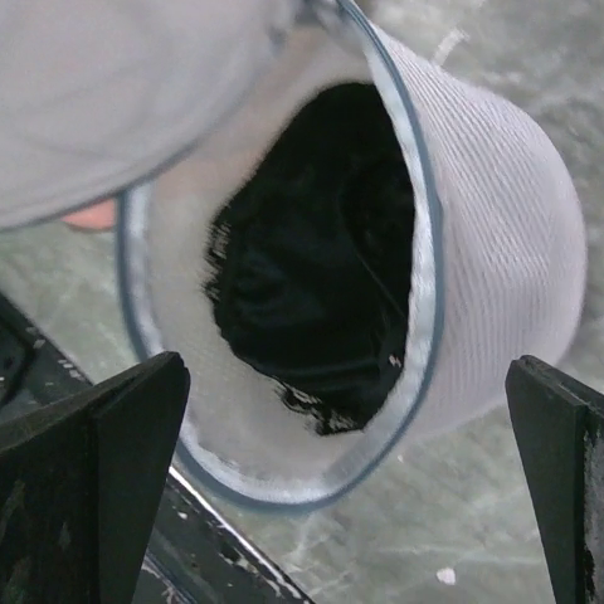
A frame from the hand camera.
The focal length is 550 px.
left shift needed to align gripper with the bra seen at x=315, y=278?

Yes

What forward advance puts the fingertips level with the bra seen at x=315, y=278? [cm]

7.8 centimetres

